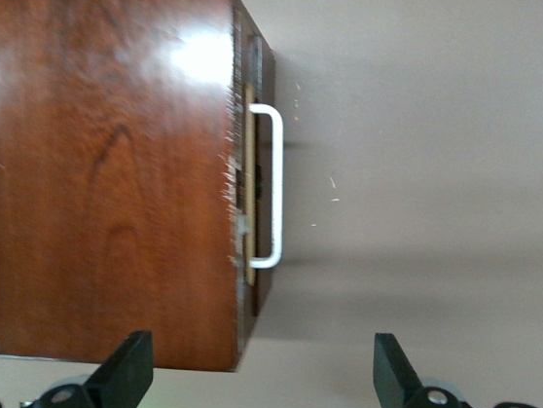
The scene depth at the handle at (274,184) is 0.378 m.
The point at (413,69) appears at a camera distance of 0.487 m.
In this image, the depth of the point at (255,81) is roughly 0.388 m.
The handle at (274,184) and the point at (145,385) sit about 0.254 m from each other.
The distance between the lens and the point at (380,286) is 0.540 m.
The vector from the point at (255,81) to the point at (380,286) has a length of 0.338 m.
Between the point at (280,161) and the point at (415,176), the more distant from the lens is the point at (415,176).
The point at (145,385) lies at roughly 0.145 m from the camera.
